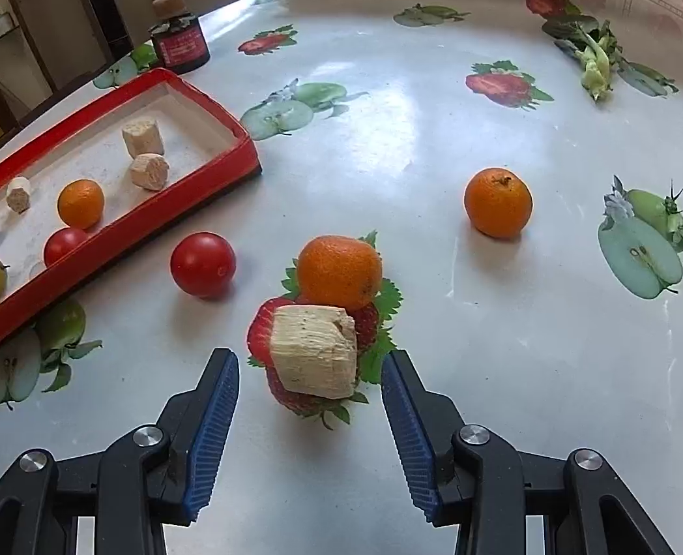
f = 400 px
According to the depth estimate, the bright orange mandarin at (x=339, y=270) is 6 inches from the camera.
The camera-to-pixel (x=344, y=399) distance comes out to 6 inches.
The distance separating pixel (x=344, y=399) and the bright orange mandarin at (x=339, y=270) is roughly 2 inches.
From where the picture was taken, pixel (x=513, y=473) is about 3 inches away.
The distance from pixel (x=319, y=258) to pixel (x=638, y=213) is 8 inches.
